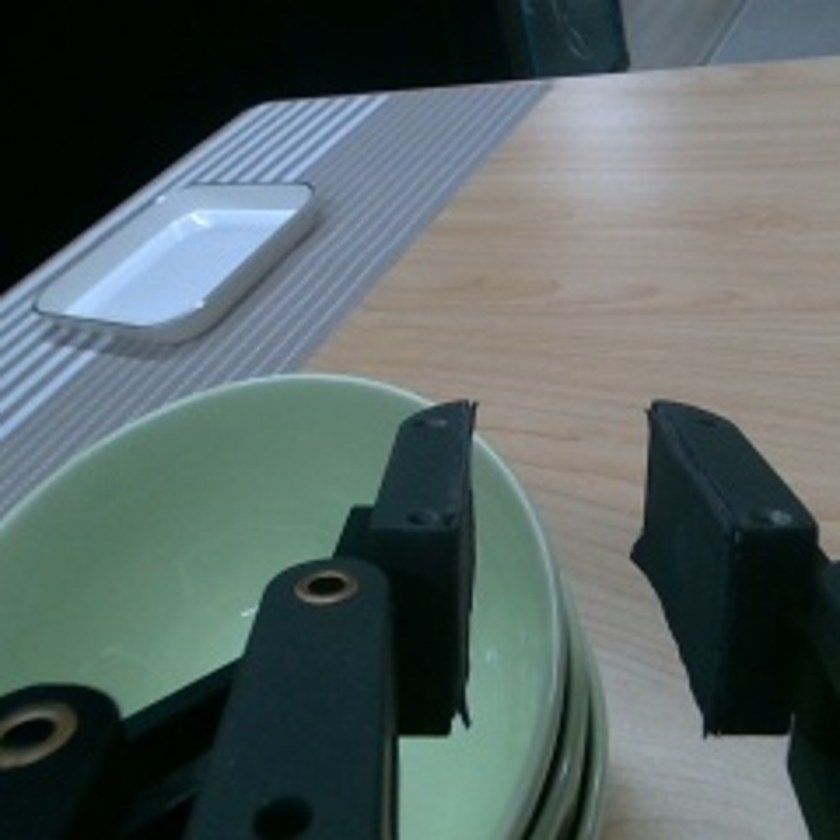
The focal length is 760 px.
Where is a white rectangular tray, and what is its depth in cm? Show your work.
Position in the image: (180, 260)
Edge pixels: (92, 332), (291, 182)
Span in the image = sqrt((291 - 92)**2 + (332 - 182)**2) = 249 px
Physical span ~ 15.7 cm
Depth = focal length * physical span / span in the image = 760 * 15.7 / 249 = 47.9 cm
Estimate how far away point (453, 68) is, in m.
1.46
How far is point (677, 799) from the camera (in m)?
0.20
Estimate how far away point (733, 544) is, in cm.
7.3
